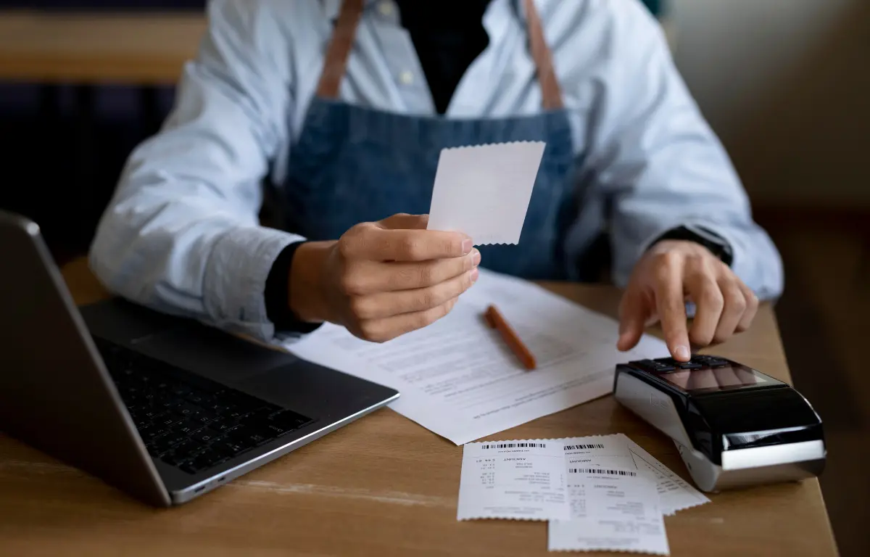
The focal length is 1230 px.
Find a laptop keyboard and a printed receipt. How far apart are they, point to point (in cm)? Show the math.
Laptop keyboard: at (191, 413), depth ≈ 77.3 cm
Printed receipt: at (512, 480), depth ≈ 72.6 cm
Offset in the image plane ≈ 20.2 cm
Depth offset = 77.3 - 72.6 = 4.7 cm
Distance = √(offset in the image plane² + depth offset²) = √(20.2² + 4.7²) = 20.7 cm
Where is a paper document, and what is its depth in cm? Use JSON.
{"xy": [482, 362], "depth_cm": 87.7}
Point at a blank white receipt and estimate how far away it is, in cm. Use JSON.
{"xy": [486, 190], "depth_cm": 75.7}
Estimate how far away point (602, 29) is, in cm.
117.6
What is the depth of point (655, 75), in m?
1.169
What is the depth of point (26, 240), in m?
0.596
